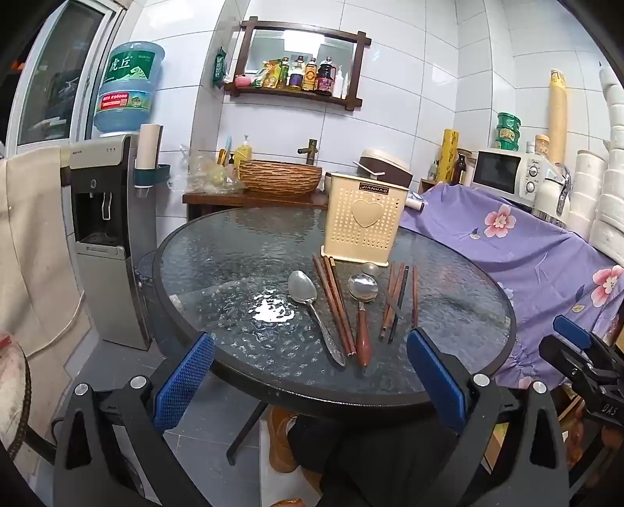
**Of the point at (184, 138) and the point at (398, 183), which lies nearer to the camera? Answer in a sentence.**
Between the point at (184, 138) and the point at (398, 183), the lens is nearest to the point at (184, 138).

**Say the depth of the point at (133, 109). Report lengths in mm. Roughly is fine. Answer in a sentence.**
The picture puts the point at (133, 109) at a depth of 565 millimeters.

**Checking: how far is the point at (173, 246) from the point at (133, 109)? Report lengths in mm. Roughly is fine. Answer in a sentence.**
In the real scene, the point at (173, 246) and the point at (133, 109) are separated by 696 millimeters, point to point.

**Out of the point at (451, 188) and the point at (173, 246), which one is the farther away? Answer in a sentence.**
Ranking the point at (451, 188) and the point at (173, 246) by depth, the farther comes out as the point at (451, 188).

